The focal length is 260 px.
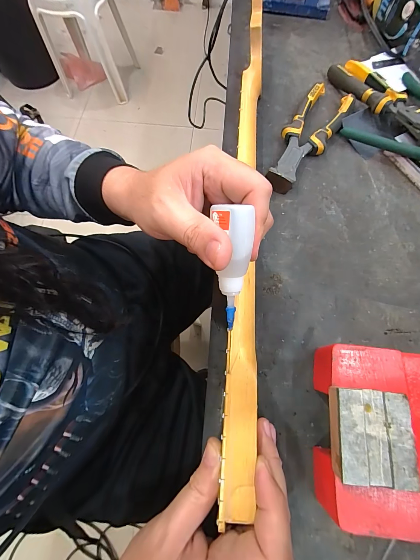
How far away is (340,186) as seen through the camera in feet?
1.08

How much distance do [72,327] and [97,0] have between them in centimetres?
153.9

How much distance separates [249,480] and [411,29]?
2.047 ft

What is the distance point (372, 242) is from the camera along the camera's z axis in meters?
0.30

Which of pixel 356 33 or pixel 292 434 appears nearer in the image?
pixel 292 434

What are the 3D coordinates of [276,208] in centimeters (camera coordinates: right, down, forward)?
(8.9, -9.4, 32.5)

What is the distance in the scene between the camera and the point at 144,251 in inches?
19.61

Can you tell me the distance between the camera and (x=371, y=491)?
0.19 metres

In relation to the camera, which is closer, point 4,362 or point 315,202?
point 4,362

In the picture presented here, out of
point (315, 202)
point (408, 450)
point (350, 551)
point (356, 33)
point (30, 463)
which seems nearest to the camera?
point (408, 450)

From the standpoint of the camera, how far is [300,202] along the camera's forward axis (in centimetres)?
32.5

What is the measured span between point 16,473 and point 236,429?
0.22 metres

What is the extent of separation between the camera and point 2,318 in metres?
0.25

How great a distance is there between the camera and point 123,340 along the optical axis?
0.38m

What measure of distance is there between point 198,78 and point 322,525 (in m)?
0.84

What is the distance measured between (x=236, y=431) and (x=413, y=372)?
0.17m

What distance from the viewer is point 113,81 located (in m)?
1.40

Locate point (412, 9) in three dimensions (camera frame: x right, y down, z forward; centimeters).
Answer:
(31.1, -41.5, 34.0)

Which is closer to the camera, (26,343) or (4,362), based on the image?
(4,362)

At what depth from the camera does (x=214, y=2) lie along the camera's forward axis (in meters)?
1.58

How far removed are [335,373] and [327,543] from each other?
13.8cm

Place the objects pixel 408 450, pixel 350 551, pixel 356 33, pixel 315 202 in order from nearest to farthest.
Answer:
1. pixel 408 450
2. pixel 350 551
3. pixel 315 202
4. pixel 356 33

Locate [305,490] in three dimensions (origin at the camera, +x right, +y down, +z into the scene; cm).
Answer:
(8.6, 18.3, 23.5)
